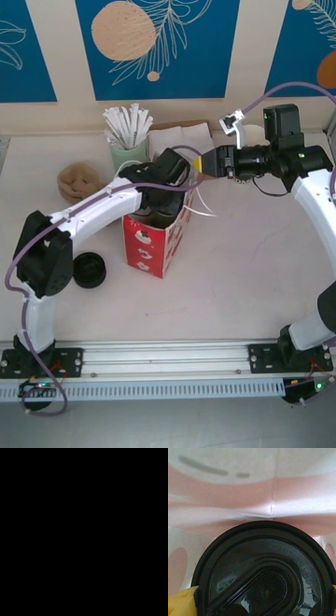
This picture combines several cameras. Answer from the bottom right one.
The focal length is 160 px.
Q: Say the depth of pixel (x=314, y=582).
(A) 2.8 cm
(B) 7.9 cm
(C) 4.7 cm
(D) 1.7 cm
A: B
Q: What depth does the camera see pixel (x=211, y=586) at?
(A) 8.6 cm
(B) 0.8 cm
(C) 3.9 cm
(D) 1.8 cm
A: A
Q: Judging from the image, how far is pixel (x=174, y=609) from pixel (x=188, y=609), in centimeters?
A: 0.6 cm
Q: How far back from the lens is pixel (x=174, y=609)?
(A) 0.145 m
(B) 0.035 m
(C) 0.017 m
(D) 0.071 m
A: D
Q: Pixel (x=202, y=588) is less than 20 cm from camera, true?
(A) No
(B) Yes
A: B
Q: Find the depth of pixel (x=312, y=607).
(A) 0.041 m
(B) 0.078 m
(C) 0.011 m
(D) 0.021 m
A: B
